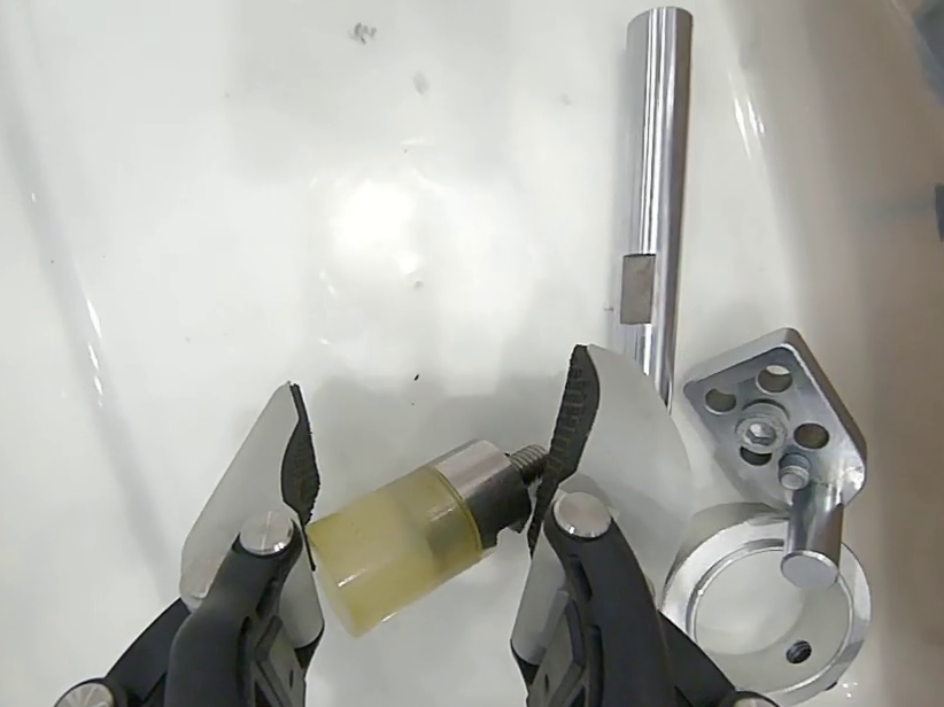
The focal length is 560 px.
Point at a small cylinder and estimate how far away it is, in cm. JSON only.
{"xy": [659, 38], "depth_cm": 11.7}
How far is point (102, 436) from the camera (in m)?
0.15
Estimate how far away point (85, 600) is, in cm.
15.3
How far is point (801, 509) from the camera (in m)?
0.12
